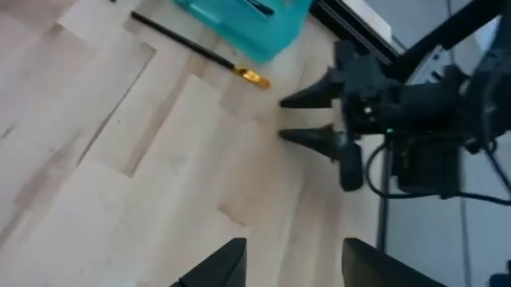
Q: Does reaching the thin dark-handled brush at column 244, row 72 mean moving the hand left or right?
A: left
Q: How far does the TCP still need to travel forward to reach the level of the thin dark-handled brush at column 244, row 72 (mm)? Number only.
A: 371
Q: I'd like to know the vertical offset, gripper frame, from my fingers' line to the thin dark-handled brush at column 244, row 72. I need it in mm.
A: 51 up
